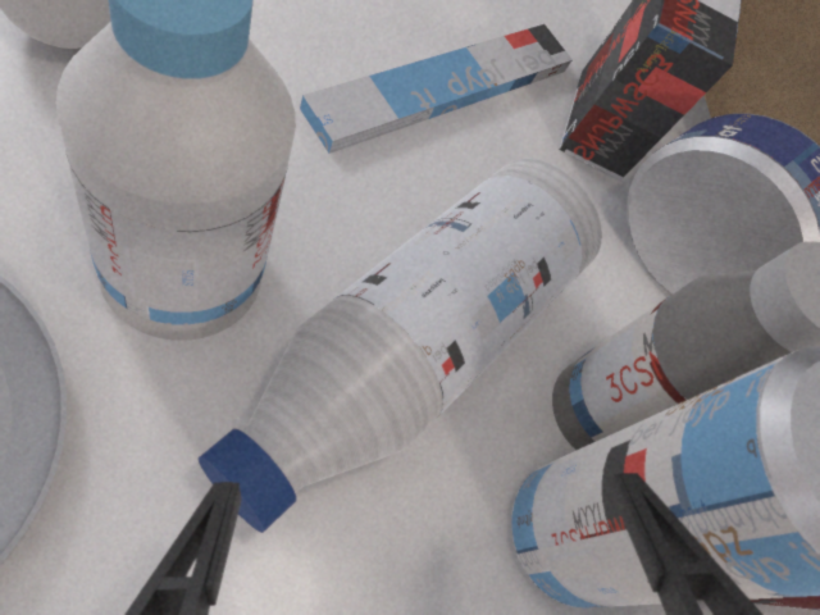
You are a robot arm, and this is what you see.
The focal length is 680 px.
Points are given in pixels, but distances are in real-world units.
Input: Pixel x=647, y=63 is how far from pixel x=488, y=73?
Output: Around 81 mm.
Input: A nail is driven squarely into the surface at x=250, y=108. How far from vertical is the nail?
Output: Around 57 degrees.
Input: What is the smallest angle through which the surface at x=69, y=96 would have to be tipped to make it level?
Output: Around 57 degrees.
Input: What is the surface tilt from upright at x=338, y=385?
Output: Around 66 degrees.
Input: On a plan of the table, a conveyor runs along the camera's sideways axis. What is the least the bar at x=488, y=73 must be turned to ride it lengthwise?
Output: Around 34 degrees.
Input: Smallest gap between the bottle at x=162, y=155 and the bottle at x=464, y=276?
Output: Around 23 mm.
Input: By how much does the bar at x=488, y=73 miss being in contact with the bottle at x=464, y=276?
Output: Around 52 mm.
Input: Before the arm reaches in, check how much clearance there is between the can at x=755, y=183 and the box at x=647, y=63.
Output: Around 5 mm.
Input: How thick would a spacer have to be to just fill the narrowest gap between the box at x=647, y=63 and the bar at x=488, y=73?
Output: Around 9 mm.
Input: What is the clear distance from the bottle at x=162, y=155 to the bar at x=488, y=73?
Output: Around 55 mm.
